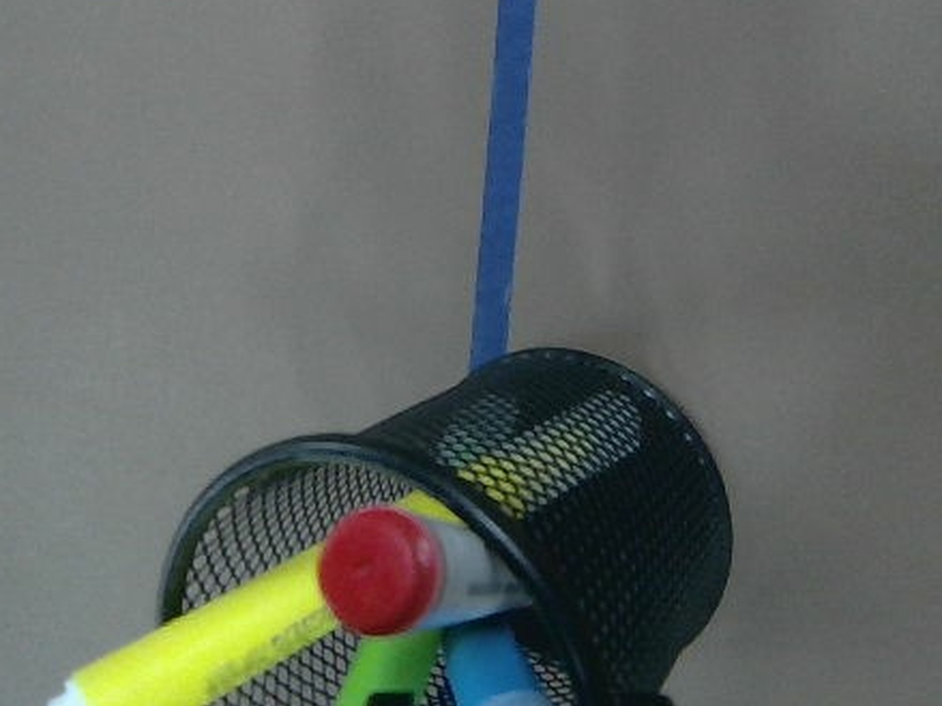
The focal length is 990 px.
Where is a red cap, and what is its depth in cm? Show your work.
Location: (378, 561)
Edges: (336, 526), (424, 614)
Apparent size = √((424 - 336)² + (614 - 526)²) = 124 px
Physical size ≈ 1.9 cm
Distance from the camera = focal length × physical size / apparent size = 990 × 1.9 / 124 = 15.2 cm
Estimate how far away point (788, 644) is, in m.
0.229
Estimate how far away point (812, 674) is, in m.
0.227
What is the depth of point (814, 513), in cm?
22.4
